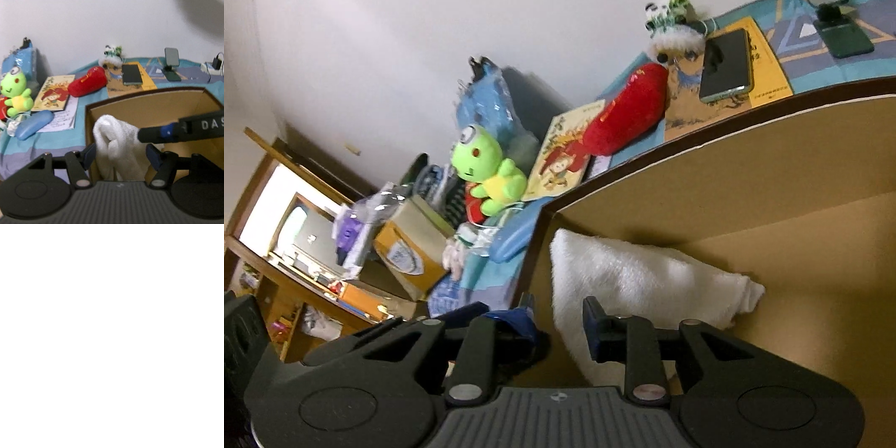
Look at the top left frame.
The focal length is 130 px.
farther from camera: the counter at (57, 139) or the spot at (205, 151)? Tell me briefly. -> The counter at (57, 139), by depth.
Are the camera and the spot at (53, 75) more than 15 in apart? Return a boolean. -> true
Let me know the depth of the cardboard box at (160, 106). Tell me briefly. -> Around 11.6 in.
Looking at this photo, is the spot at (15, 93) farther from the camera than the spot at (72, 26)? Return a boolean. -> false
Could you estimate how far the spot at (135, 88) is from the camera? Tell me briefly. -> 16.9 in or so.
whats closer to the camera the spot at (113, 50) or the spot at (151, 106)
Tell me briefly. -> Looks like the spot at (151, 106).
Determine the distance from the counter at (57, 139) to the cardboard box at (160, 106). Tell me briefly. -> Around 11.4 in, point to point.
